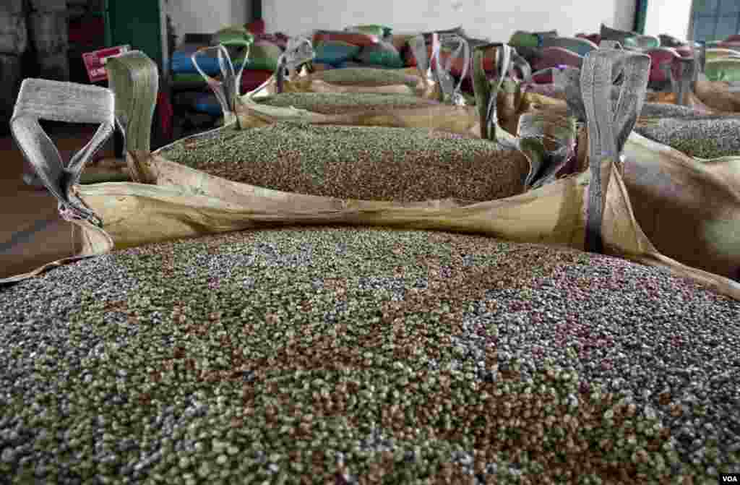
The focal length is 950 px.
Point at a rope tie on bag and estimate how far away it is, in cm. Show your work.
Location: (607, 120)
Edges: (589, 250), (617, 49)
Span in pixels = √((617 - 589)² + (250 - 49)²) = 203 px
Real span ≈ 35.0 cm
Depth = focal length × real span / span in pixels = 950 × 35.0 / 203 = 163.8 cm
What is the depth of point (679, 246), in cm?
178.1
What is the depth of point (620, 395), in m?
1.454
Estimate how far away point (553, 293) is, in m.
1.533
